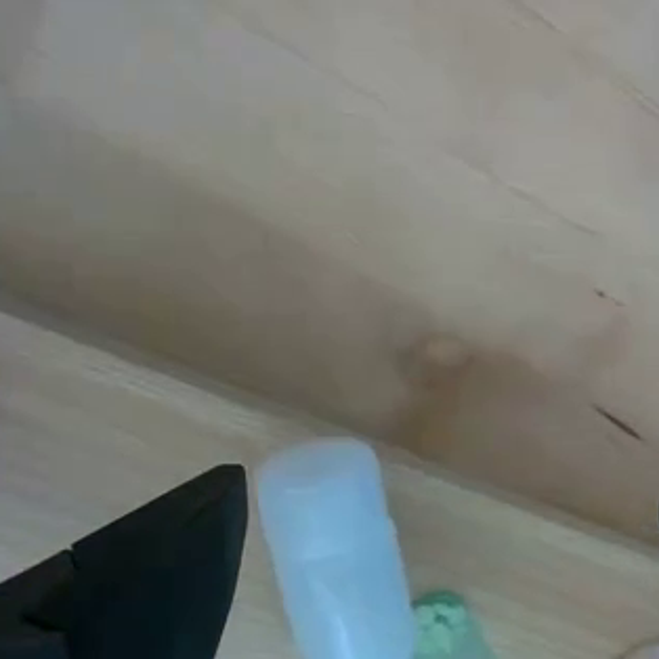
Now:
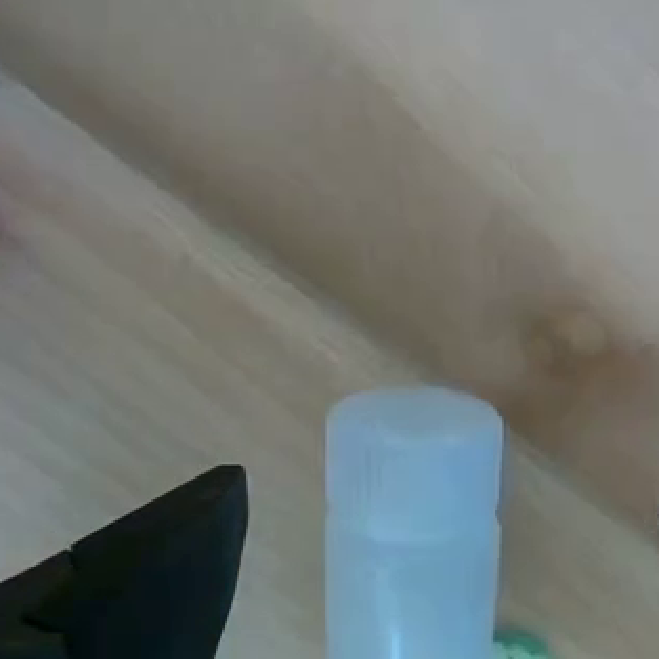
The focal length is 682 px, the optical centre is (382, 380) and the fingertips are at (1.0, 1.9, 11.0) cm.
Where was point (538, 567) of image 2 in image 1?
[440, 541]
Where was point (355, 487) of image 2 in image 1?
[285, 528]
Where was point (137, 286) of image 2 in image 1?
[93, 419]
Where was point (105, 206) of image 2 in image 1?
[58, 371]
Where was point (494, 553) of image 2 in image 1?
[395, 549]
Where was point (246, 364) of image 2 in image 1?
[185, 453]
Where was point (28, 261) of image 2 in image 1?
[8, 422]
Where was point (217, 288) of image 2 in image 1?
[151, 406]
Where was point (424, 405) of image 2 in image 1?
[319, 456]
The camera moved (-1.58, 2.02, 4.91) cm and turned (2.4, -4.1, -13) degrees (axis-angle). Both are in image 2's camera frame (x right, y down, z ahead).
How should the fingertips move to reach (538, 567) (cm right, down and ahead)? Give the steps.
Match in image 1: (440, 541)
Lens distortion: small
Without the rotation = (440, 541) rotated by (-2.4, 4.1, 13) degrees = (448, 587)
Parallax in x = 448 - 538 = -90 px
Pixels from centre = 448 - 382 = 66 px
Depth = (focal length * move right - pixels from centre * move ahead) / parallax = (682 * (-1.58) - 66 * 4.91) / (-90) = (-1077.56 - 324.06) / (-90) = -1401.62 / (-90) = 15.6 cm
Right of the camera = (x - centre x) * depth / focal length = (538 - 382) * 15.6 / 682 = 3.6 cm
Down from the camera = (y - centre y) * depth / focal length = (567 - 380) * 15.6 / 682 = 4.3 cm
From the fingertips = (right, down, depth) - fingertips = (3.6, 4.3, 15.6) - (1.0, 1.9, 11.0) = (2.6, 2.4, 4.6) cm
Would closing now pinch that exact spot? no
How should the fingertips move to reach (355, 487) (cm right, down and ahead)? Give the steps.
Match in image 1: (285, 528)
Lens distortion: small
Without the rotation = (285, 528) rotated by (-2.4, 4.1, 13) degrees = (299, 536)
Parallax in x = 299 - 355 = -56 px
Pixels from centre = 299 - 382 = -83 px
Depth = (focal length * move right - pixels from centre * move ahead) / parallax = (682 * (-1.58) - (-83) * 4.91) / (-56) = (-1077.56 - (-407.53)) / (-56) = -670.03 / (-56) = 12.0 cm
Right of the camera = (x - centre x) * depth / focal length = (355 - 382) * 12.0 / 682 = -0.5 cm
Down from the camera = (y - centre y) * depth / focal length = (487 - 380) * 12.0 / 682 = 1.9 cm
From the fingertips = (right, down, depth) - fingertips = (-0.5, 1.9, 12.0) - (1.0, 1.9, 11.0) = (-1.5, 0.0, 1.0) cm
Would closing now pinch that exact spot? maybe
